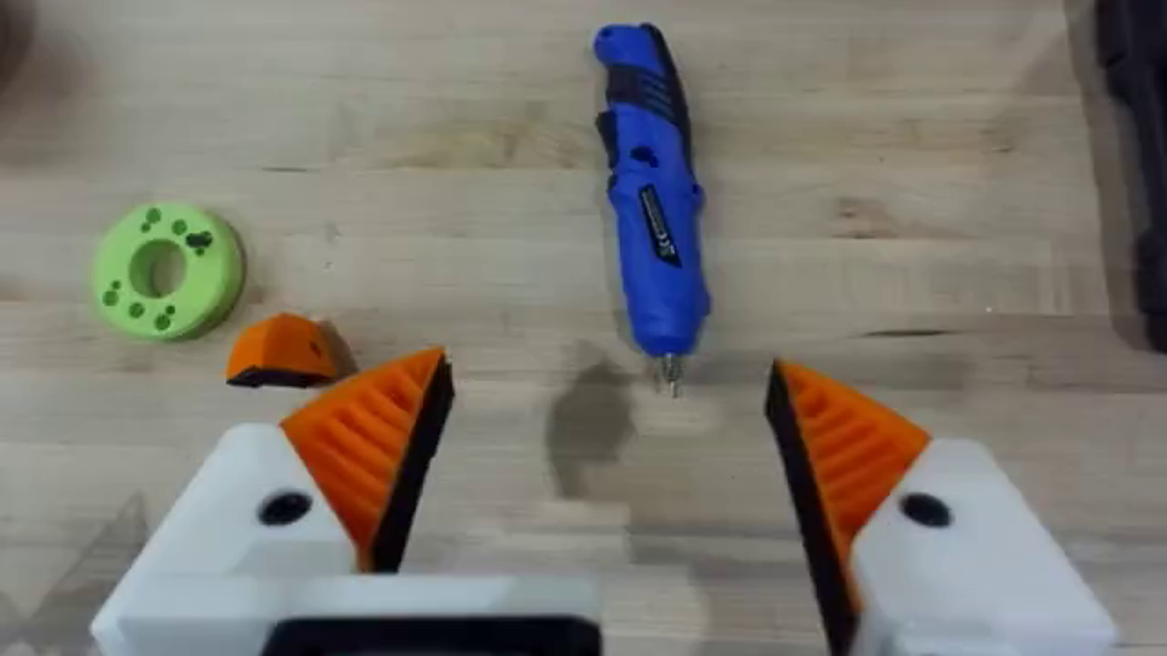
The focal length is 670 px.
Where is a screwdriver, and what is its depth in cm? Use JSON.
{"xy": [648, 172], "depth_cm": 38.7}
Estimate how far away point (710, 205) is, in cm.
42.4
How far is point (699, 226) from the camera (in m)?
0.422
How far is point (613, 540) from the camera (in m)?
0.399
